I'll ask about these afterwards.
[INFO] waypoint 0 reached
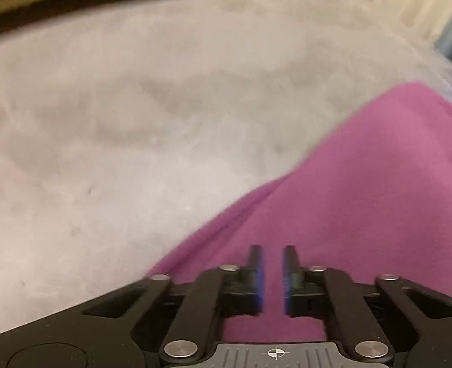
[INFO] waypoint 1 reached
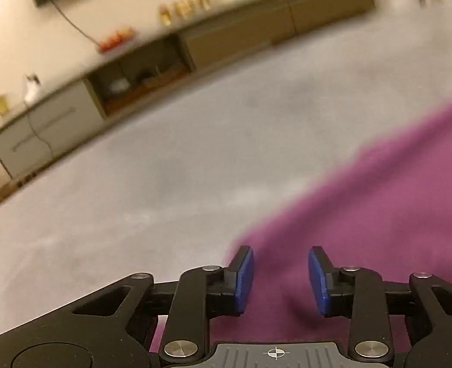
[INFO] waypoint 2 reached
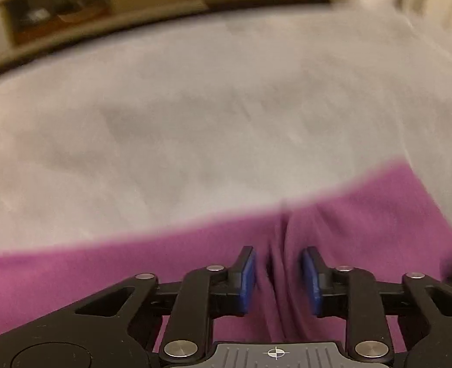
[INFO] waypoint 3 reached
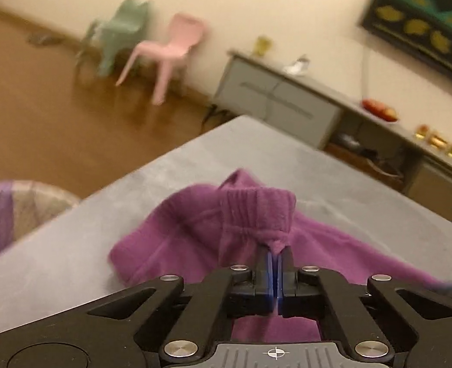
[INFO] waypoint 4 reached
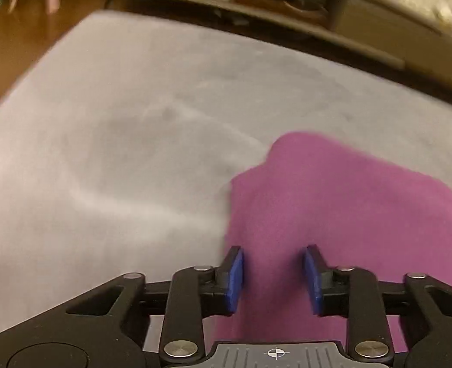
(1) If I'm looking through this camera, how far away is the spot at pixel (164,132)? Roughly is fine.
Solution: 33 centimeters
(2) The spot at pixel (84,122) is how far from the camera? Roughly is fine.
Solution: 32 centimeters
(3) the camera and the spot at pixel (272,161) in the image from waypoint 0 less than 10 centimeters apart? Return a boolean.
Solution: False
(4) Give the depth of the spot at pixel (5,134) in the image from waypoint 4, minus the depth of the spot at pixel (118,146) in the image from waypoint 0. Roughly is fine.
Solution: 4 centimeters
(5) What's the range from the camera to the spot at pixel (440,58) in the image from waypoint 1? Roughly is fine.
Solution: 38 centimeters
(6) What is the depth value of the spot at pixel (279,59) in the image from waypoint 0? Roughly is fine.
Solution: 36 centimeters
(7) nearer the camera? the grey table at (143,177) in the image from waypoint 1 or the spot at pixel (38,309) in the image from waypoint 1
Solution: The spot at pixel (38,309) in the image from waypoint 1
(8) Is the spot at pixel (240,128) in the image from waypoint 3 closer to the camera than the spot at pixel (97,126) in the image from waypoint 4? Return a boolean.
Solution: False
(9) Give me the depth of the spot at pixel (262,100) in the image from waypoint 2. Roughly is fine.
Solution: 31 centimeters
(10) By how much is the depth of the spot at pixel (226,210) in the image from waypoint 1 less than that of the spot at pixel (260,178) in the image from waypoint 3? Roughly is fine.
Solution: 12 centimeters
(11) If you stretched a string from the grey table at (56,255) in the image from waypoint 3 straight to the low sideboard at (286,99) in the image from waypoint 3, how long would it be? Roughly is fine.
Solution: 152 centimeters
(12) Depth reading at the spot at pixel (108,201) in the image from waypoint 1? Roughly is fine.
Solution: 37 centimeters
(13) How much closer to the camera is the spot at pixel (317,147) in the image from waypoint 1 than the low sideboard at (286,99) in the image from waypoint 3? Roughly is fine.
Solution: 127 centimeters
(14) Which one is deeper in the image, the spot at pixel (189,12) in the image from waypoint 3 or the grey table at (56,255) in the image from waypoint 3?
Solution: The spot at pixel (189,12) in the image from waypoint 3
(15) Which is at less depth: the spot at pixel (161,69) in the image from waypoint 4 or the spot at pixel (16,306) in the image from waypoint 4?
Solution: The spot at pixel (16,306) in the image from waypoint 4
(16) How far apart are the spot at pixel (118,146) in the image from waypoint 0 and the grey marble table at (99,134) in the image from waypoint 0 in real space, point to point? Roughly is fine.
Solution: 2 centimeters
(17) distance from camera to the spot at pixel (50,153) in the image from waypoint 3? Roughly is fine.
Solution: 107 centimeters
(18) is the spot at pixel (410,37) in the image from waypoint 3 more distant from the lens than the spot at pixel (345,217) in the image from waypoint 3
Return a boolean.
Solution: True
